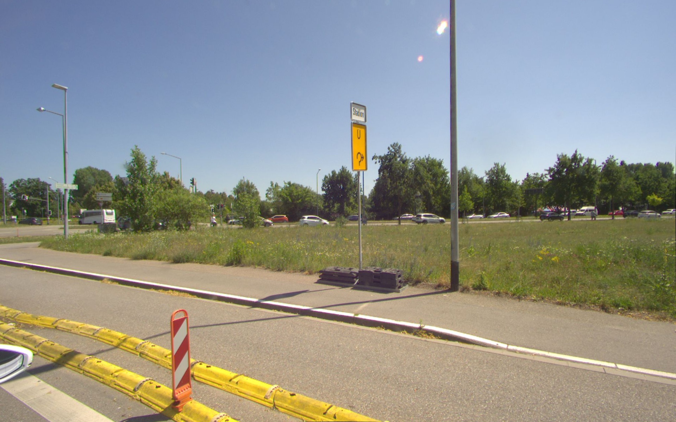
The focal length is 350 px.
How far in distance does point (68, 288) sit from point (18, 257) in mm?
7777

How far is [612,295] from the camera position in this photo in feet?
17.9

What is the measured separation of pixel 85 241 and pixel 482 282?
17.1 m

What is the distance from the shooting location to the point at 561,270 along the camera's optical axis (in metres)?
7.88

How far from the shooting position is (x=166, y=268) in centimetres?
967

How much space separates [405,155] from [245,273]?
41.0 m

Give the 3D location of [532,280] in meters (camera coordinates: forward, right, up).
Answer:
(6.90, 3.87, -1.21)

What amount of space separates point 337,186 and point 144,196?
46.2 meters

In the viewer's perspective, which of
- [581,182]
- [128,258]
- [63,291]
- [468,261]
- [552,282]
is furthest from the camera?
[581,182]

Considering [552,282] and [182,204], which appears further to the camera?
[182,204]

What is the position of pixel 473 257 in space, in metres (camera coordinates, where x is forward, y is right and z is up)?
(10.39, 4.07, -1.17)

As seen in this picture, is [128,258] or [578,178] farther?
[578,178]

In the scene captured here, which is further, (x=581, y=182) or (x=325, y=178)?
(x=325, y=178)

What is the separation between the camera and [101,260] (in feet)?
37.7

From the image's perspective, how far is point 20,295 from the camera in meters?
6.89

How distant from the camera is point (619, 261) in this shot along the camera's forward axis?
7.97 meters

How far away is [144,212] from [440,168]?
62.6 m

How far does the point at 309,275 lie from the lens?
8152 millimetres

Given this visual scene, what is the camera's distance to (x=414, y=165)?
1777 inches

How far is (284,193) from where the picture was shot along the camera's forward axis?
65589mm

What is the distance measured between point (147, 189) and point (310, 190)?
5281 cm

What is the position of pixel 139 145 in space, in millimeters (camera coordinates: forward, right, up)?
(24437, -14078, 4930)

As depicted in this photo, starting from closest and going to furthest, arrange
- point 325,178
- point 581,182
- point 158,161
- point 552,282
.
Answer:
point 552,282, point 158,161, point 581,182, point 325,178
